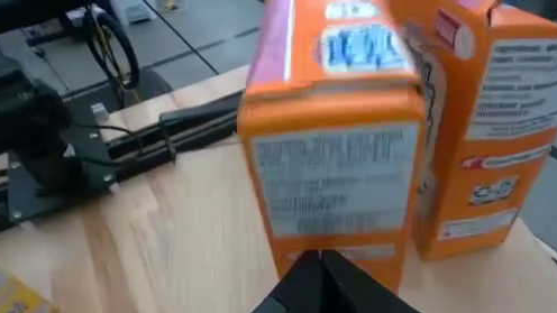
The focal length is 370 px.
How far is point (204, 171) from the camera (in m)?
0.249
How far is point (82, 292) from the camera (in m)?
0.368
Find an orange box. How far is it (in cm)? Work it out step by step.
Location: (330, 121)
Endpoints: (238, 125), (422, 150)
Size in pixels = √((422 - 238)² + (150 - 125)²) = 186 px
Physical size ≈ 4.2 cm
Distance from the camera = focal length · physical size / size in pixels = 370 · 4.2 / 186 = 8.4 cm
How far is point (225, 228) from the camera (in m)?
0.212
